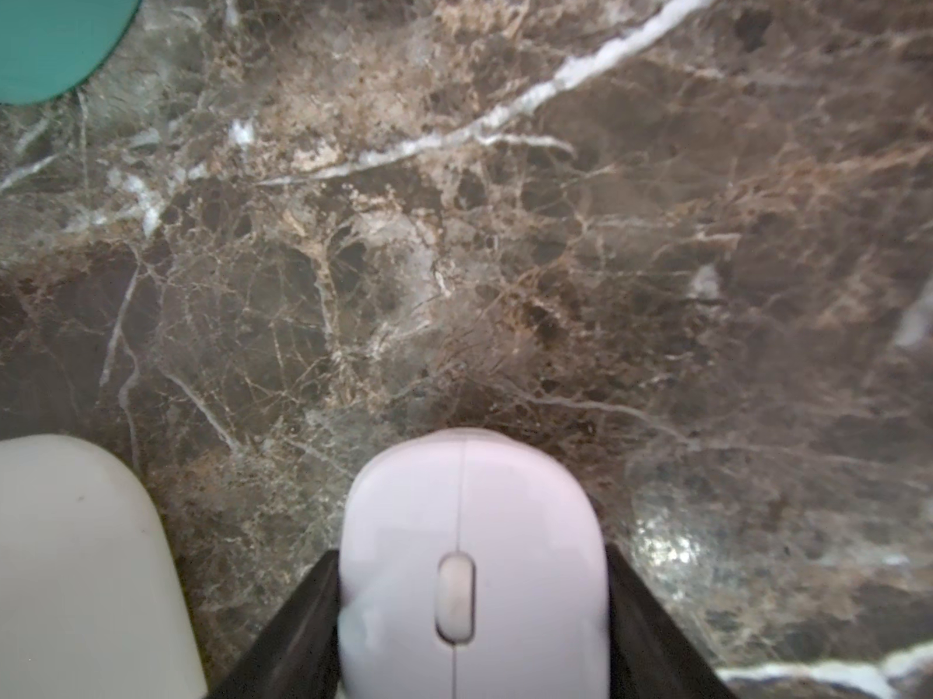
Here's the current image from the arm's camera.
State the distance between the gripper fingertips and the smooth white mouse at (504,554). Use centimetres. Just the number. 2.5
